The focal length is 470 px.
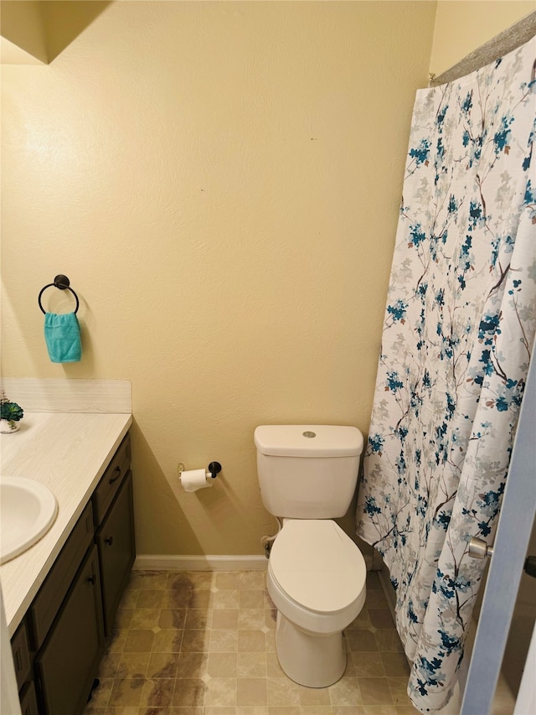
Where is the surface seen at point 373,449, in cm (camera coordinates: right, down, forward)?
(45, 39, 199)

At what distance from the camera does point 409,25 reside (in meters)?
1.61

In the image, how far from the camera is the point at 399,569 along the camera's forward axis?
70.6 inches

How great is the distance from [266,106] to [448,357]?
1085 millimetres

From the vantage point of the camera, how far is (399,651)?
6.17ft

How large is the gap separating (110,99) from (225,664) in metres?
2.12

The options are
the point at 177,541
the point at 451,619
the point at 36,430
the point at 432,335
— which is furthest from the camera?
the point at 177,541

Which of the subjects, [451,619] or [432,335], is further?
[432,335]

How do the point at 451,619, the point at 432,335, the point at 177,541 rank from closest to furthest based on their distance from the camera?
the point at 451,619 → the point at 432,335 → the point at 177,541

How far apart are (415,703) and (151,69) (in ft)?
7.21

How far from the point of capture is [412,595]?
5.03ft

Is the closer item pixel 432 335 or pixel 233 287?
pixel 432 335

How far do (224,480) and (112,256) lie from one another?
1.08 metres

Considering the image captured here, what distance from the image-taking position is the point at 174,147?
1.71 metres

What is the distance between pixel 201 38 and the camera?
5.29ft

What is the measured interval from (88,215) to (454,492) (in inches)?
61.5

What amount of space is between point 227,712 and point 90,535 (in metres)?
0.79

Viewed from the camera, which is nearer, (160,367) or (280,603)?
(280,603)

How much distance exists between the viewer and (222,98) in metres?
1.67

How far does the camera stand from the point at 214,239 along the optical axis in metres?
1.81

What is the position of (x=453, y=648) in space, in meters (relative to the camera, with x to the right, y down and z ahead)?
(0.50, 0.79, 1.28)

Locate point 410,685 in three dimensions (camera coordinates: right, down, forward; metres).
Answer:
(0.42, 0.97, 1.39)

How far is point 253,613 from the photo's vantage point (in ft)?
6.63
